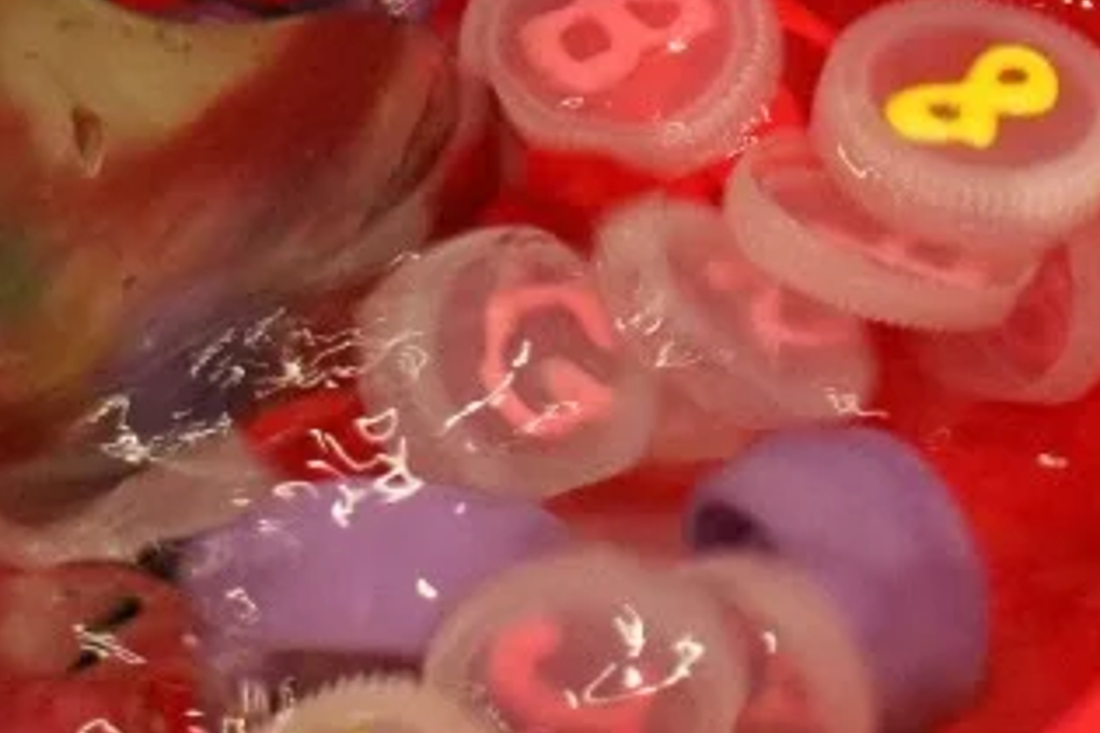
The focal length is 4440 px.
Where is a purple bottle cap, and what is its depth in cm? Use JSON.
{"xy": [350, 577], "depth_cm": 47.9}
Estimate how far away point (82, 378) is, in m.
0.488
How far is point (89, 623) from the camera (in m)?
0.493
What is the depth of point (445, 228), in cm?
51.7
